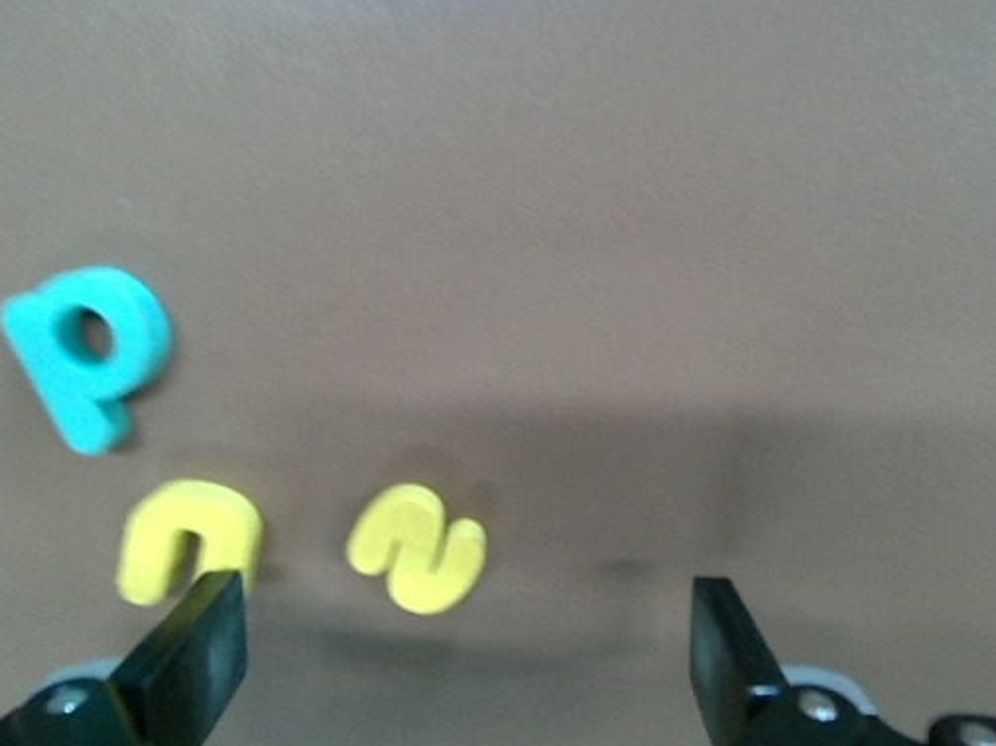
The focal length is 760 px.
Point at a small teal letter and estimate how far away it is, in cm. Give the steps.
Location: (79, 382)
Endpoints: (34, 387), (164, 314)
Span in pixels = sqrt((164 - 34)**2 + (387 - 314)**2) = 149 px
Physical span ~ 2.6 cm
Distance = focal length * physical span / span in pixels = 760 * 2.6 / 149 = 13.3 cm
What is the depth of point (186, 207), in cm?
14.4
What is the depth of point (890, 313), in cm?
15.2
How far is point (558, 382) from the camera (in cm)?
15.1
